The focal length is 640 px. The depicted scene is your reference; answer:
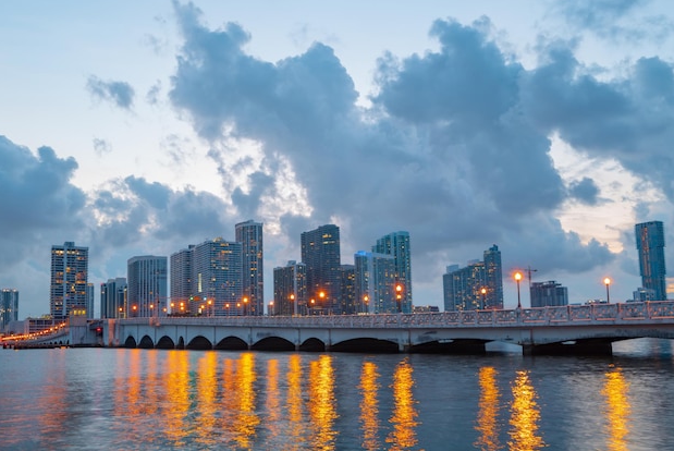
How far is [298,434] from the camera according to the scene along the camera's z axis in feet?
84.7

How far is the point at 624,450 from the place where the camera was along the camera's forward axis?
2132 cm

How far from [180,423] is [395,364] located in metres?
33.5

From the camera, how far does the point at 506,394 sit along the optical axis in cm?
3579

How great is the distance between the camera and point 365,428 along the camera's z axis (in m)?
26.6

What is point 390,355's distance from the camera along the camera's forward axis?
2926 inches

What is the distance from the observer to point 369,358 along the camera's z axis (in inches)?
2763

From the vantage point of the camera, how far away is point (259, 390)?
42.4m

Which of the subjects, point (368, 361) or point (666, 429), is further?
point (368, 361)

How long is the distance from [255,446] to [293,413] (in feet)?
26.0

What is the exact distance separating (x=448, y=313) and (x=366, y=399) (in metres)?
35.0

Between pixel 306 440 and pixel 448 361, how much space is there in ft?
133

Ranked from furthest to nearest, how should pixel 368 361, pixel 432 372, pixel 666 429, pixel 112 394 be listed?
pixel 368 361 > pixel 432 372 > pixel 112 394 > pixel 666 429

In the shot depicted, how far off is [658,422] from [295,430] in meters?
14.7

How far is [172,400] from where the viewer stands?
38.5 meters

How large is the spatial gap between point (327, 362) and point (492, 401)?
3548 centimetres

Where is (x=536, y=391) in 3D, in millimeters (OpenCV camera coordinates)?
(11383, 9496, 36756)

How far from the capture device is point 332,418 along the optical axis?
96.5 ft

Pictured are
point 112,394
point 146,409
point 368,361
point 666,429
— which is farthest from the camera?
point 368,361

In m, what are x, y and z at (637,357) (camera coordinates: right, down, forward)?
(29.98, 13.22, 64.21)

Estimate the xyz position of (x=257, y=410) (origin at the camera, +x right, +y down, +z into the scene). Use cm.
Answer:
(-408, 949, 3306)

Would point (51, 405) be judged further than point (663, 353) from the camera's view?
No
